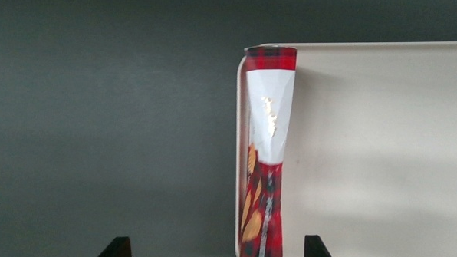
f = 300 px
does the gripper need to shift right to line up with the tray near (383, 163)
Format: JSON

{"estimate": true}

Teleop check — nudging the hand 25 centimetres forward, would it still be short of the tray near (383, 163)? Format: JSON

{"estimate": false}

